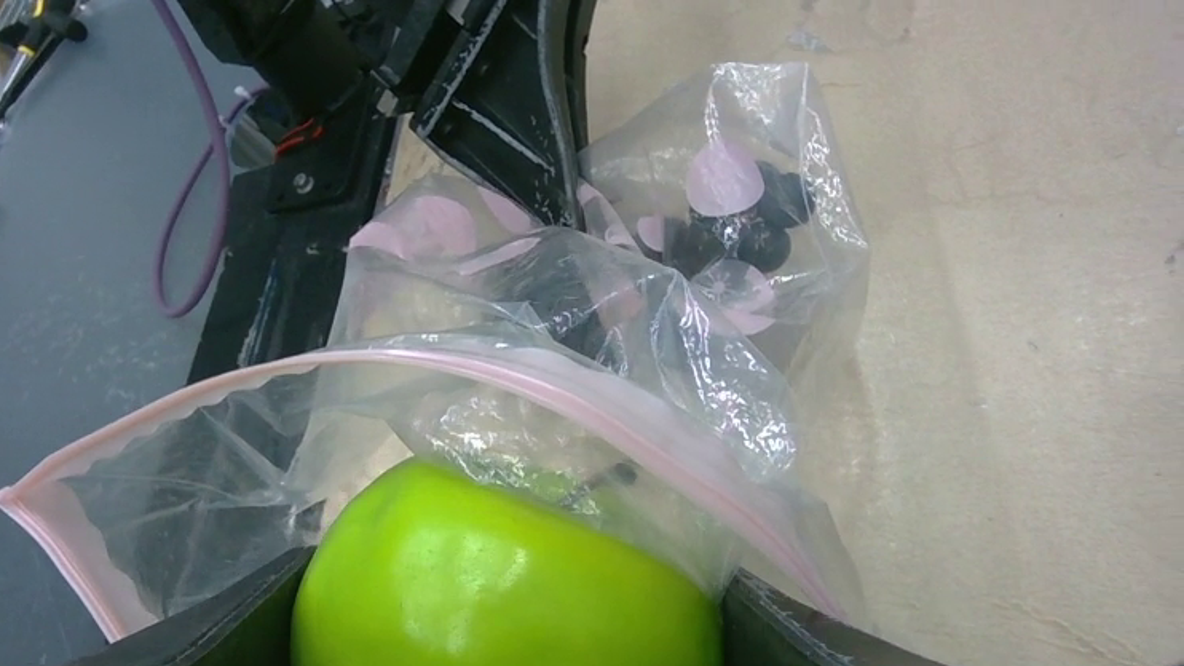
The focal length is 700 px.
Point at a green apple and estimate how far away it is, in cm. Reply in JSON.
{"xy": [501, 623], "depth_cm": 9.8}
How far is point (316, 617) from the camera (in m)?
0.11
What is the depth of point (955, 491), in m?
0.24
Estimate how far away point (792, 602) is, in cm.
10.5
